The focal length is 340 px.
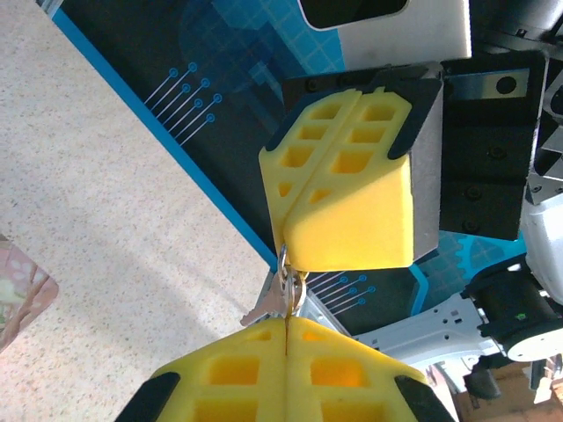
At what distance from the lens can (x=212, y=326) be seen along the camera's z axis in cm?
52.9

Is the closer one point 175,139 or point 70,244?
point 70,244

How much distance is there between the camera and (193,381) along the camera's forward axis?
60mm

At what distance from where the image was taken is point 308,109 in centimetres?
12.4

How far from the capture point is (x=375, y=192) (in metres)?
0.09

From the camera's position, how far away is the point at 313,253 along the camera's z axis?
92 mm

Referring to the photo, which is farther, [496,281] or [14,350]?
[496,281]

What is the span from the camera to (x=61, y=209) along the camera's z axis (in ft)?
1.42

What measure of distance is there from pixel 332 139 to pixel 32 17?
28.00 inches

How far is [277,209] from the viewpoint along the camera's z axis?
95mm

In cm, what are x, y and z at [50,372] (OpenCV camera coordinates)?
(-22.9, 16.0, 33.6)

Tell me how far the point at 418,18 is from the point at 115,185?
1.655 feet

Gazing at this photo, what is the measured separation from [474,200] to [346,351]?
0.307 feet

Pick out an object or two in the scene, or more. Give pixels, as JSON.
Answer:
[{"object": "key ring", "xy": [291, 283]}]

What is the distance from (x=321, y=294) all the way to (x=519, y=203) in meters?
0.73

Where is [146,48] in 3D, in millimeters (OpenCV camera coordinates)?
(-264, -317, 664)

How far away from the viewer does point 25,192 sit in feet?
1.34

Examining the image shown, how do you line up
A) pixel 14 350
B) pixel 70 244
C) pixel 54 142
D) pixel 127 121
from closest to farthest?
pixel 14 350 < pixel 70 244 < pixel 54 142 < pixel 127 121
